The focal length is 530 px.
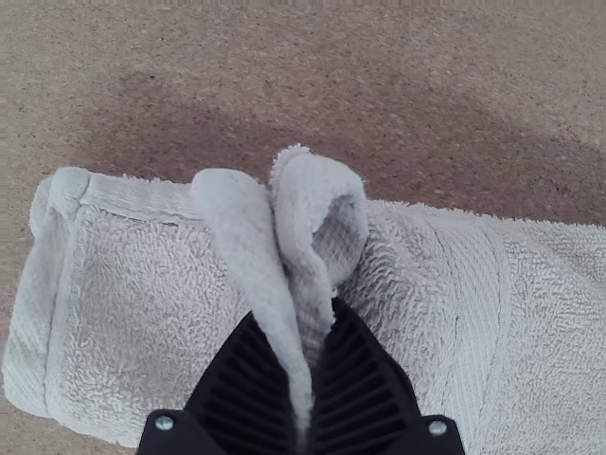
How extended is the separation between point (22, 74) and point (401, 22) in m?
0.15

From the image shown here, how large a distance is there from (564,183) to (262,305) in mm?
133

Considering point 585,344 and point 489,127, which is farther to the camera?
point 489,127

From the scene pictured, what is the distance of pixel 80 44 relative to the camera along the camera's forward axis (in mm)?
163

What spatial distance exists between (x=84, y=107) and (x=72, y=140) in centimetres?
1.3

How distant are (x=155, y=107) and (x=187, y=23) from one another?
3.3 cm

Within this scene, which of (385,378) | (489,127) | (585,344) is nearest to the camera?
(385,378)

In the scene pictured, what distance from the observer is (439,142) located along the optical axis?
0.18m

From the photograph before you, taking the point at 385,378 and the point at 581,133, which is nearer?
the point at 385,378

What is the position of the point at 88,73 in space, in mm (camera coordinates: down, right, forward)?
(-60, -80, 164)

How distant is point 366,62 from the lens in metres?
0.17

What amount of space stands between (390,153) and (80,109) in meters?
0.11

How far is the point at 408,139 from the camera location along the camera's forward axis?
176 millimetres

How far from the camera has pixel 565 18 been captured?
0.18m

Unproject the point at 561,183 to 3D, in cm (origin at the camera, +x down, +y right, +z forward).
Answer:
(-2.2, 9.9, 18.3)

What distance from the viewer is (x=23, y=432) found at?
163 mm

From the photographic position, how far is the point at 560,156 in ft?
0.60

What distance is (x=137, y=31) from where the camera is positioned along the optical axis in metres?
0.17

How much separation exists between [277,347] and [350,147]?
0.263 feet

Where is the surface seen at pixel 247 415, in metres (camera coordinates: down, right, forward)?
(0.037, -0.013, 0.104)

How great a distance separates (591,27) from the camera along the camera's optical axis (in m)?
0.18

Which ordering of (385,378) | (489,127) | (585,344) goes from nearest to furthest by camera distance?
(385,378), (585,344), (489,127)

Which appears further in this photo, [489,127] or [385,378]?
[489,127]
